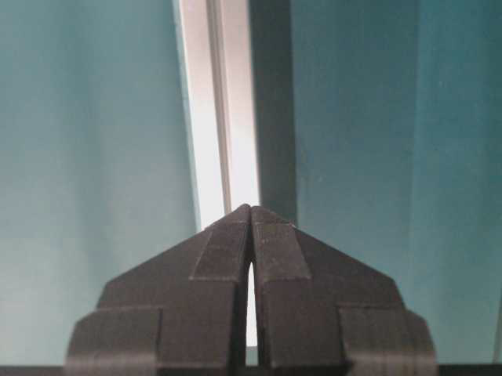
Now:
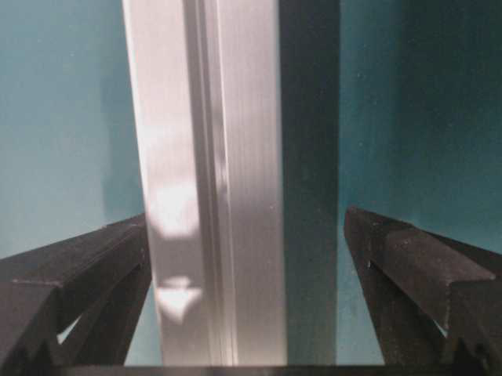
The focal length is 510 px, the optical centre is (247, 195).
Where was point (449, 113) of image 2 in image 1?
[357, 56]
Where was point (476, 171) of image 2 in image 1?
[375, 91]
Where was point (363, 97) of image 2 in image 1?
[307, 47]
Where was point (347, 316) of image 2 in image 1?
[304, 183]
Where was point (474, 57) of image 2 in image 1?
[369, 23]
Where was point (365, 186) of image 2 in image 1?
[310, 101]
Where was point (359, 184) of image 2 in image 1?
[307, 100]
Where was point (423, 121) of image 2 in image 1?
[343, 61]
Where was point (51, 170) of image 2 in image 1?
[128, 93]
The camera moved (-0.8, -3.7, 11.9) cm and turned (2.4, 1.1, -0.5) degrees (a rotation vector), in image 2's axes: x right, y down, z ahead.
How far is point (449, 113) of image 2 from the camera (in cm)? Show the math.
In image 1: (357, 56)
Lens distortion: small
Without the rotation = (357, 56) rotated by (-2.4, -1.1, 0.5) degrees = (347, 80)
Disparity in x = 347 - 449 = -102 px
Pixels from centre = 347 - 247 = 100 px
Depth = (focal length · move right - pixels from centre · move ahead) / disparity = (510 · (-0.8) - 100 · 11.9) / (-102) = (-408 - 1190) / (-102) = -1598 / (-102) = 15.7 cm
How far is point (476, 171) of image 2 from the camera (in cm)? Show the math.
In image 1: (375, 91)
Lens distortion: small
Without the rotation = (375, 91) rotated by (-2.4, -1.1, 0.5) degrees = (365, 115)
Disparity in x = 365 - 476 = -111 px
Pixels from centre = 365 - 247 = 118 px
Depth = (focal length · move right - pixels from centre · move ahead) / disparity = (510 · (-0.8) - 118 · 11.9) / (-111) = (-408 - 1404.2) / (-111) = -1812.2 / (-111) = 16.3 cm
